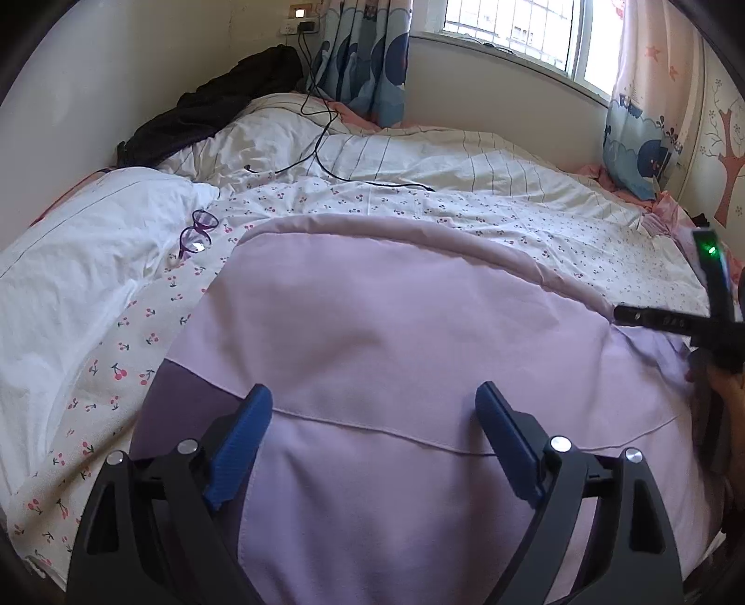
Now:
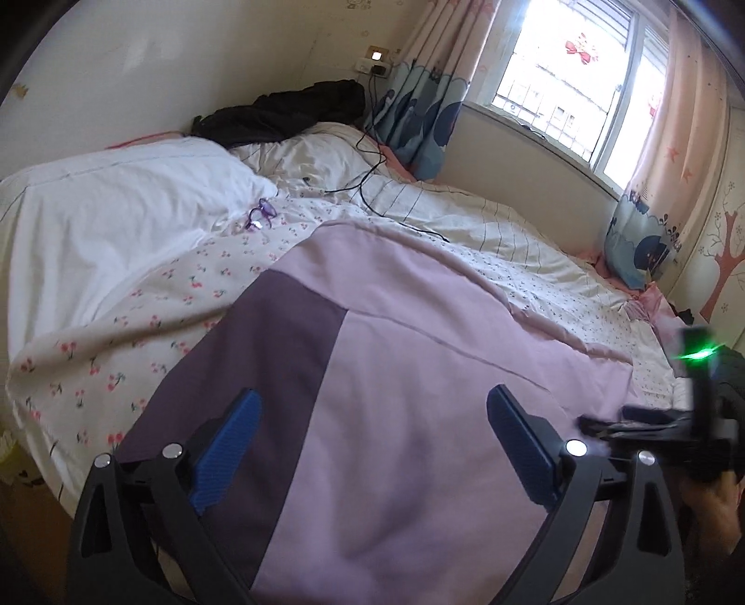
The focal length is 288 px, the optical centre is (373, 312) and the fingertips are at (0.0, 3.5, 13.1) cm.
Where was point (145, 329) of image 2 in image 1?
[83, 459]
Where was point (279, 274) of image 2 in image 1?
[175, 367]
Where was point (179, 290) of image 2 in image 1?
[104, 389]
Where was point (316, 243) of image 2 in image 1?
[225, 282]
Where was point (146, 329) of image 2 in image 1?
[83, 459]
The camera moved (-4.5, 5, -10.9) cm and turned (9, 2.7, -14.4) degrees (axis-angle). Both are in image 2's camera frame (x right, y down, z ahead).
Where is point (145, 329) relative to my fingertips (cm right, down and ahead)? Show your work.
In image 1: (83, 459)
Lens distortion: too large to triangulate
Depth by eye ≈ 19.1 cm
Right of the camera ≈ -19.7 cm
Down from the camera ≈ 1.4 cm
Offset = (right, down, depth) − fingertips = (-19.7, 1.4, 19.1) − (0.0, 3.5, 13.1) = (-19.7, -2.1, 6.0) cm
Is that point where the fingertips would close? no
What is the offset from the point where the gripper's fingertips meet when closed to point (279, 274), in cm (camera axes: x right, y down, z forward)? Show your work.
In image 1: (175, 367)
Lens distortion: too large to triangulate
Depth by eye ≈ 22.6 cm
Right of the camera ≈ -7.7 cm
Down from the camera ≈ -3.1 cm
Offset = (right, down, depth) − fingertips = (-7.7, -3.1, 22.6) − (0.0, 3.5, 13.1) = (-7.7, -6.6, 9.5) cm
Is that point where the fingertips would close? no
